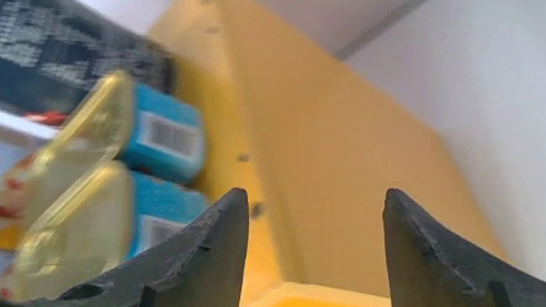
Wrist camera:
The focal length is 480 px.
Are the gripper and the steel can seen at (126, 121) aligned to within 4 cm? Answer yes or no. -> no
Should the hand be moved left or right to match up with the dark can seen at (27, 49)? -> The lateral correction needed for the dark can seen at (27, 49) is to the left.
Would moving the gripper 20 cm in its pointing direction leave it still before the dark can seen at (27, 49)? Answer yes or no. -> no
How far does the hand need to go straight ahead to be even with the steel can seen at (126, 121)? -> Measured along the approach axis, the fingertips are short of the steel can seen at (126, 121) by 6.6 cm.
